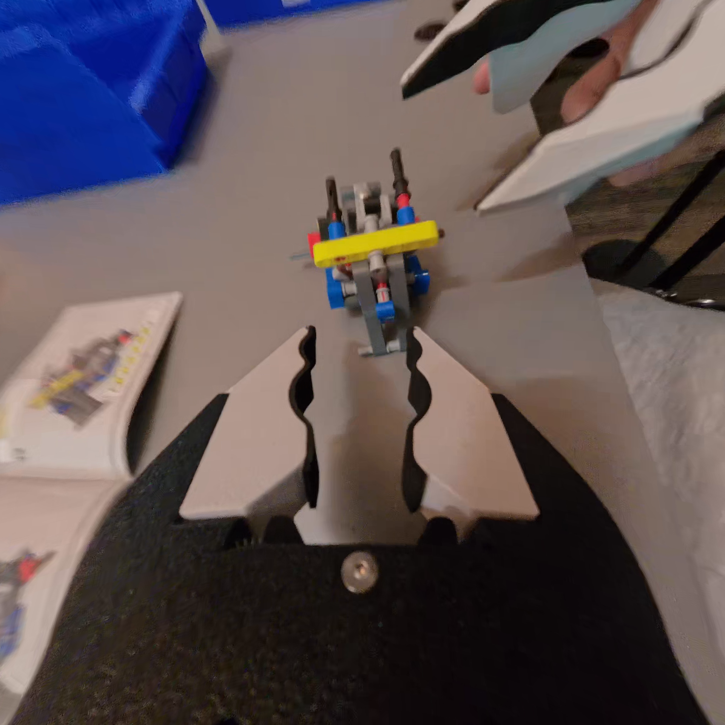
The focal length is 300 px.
I need to know: is the surface at (566, 560) nearer the camera than the surface at (34, 534) is? (Y/N)
Y.
I need to know: is the surface at (484, 229) nearer the camera than the surface at (624, 268) is? (Y/N)
Y.
I need to know: is the surface at (667, 321) nearer the camera than the surface at (109, 491) is? (Y/N)
N.
I want to know how far the surface at (63, 371) is from the camera. I need it in mm.
205 mm.
How much is the distance from the surface at (566, 560) to the surface at (109, 491)? I need it in mm.
216 mm.
